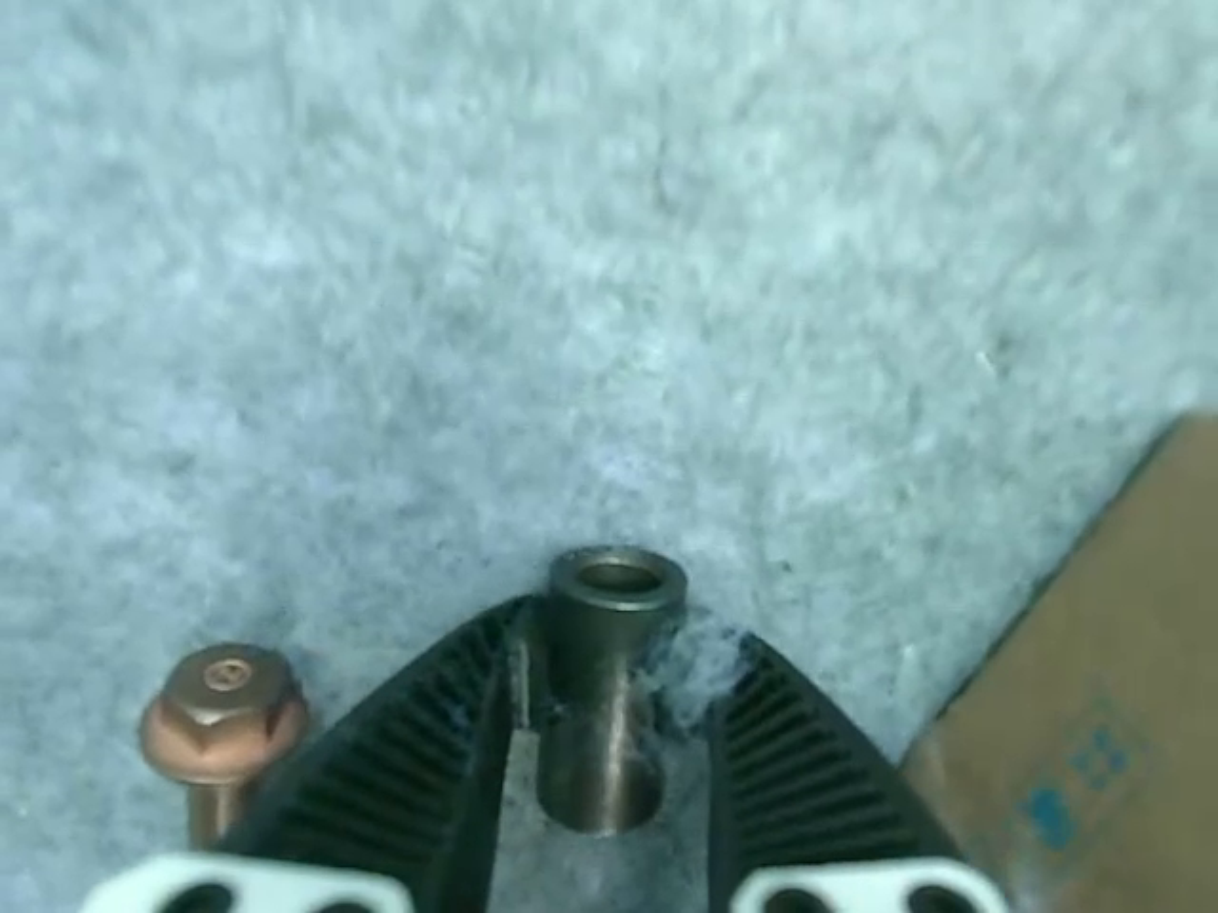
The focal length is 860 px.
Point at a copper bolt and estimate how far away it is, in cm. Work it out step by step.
Location: (231, 712)
Edges: (162, 692), (262, 771)
Apparent size = √((262 - 162)² + (771 - 692)²) = 127 px
Real size ≈ 1.6 cm
Depth = focal length · real size / apparent size = 860 · 1.6 / 127 = 10.8 cm
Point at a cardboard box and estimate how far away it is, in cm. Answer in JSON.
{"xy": [1068, 765], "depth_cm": 9.8}
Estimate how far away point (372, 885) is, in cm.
7.3
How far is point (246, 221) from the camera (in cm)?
10.1
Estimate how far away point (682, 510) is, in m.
0.114
